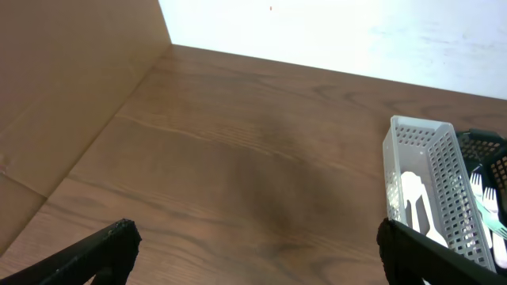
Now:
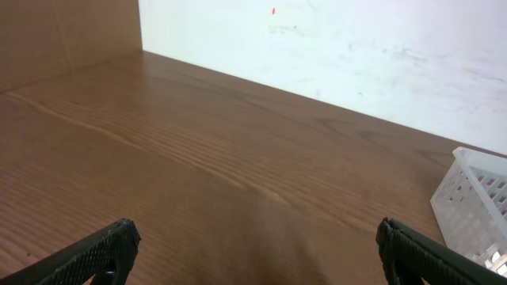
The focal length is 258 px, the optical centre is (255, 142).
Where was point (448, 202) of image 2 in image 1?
[387, 147]
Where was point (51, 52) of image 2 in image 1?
[124, 78]
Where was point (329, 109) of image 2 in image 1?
[323, 75]
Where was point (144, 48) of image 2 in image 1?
[173, 42]
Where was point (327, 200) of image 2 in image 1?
[319, 154]
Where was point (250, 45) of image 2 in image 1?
[256, 34]
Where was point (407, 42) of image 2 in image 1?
[376, 23]
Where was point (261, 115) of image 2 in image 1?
[274, 94]
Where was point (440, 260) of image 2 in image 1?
on the gripper
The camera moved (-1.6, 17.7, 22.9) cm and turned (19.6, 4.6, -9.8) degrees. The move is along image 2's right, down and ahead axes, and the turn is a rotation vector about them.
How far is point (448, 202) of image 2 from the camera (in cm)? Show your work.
Match in image 1: (387, 147)
Lens distortion: small
Without the rotation = (387, 147) rotated by (-19.6, -4.6, 9.8) degrees = (361, 260)
Parallax in x = 361 − 448 = -87 px
Pixels from centre = 361 − 255 = 106 px
Depth = (focal length × move right − pixels from centre × move ahead) ÷ parallax = (258 × (-1.6) − 106 × 22.9) ÷ (-87) = (-412.8 − 2427.4) ÷ (-87) = -2840.2 ÷ (-87) = 32.6 cm
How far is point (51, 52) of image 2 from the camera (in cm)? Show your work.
Match in image 1: (124, 78)
Lens distortion: small
Without the rotation = (124, 78) rotated by (-19.6, -4.6, 9.8) degrees = (108, 143)
Parallax in y = 143 − 52 = 91 px
Pixels from centre = 143 − 142 = 1 px
Depth = (focal length × move down − pixels from centre × move ahead) ÷ parallax = (258 × 17.7 − 1 × 22.9) ÷ 91 = (4566.6 − 22.9) ÷ 91 = 4543.7 ÷ 91 = 49.9 cm
